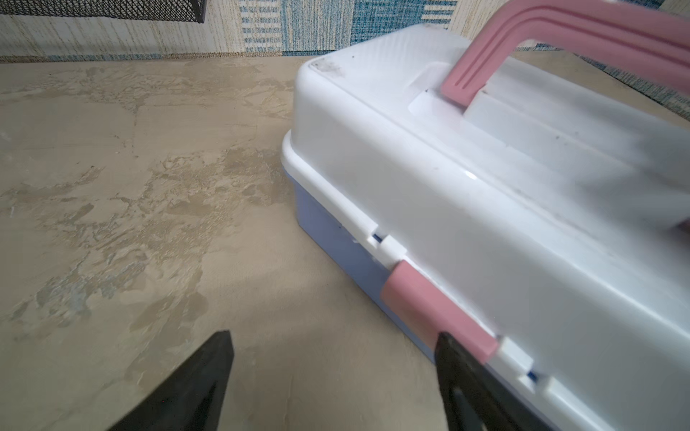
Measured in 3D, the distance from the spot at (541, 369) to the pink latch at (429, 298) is 0.05 metres.
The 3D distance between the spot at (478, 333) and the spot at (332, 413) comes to 0.10 metres.
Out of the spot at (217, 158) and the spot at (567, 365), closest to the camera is the spot at (567, 365).
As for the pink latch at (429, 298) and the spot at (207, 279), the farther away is the spot at (207, 279).
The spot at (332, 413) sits 0.15 metres from the camera.
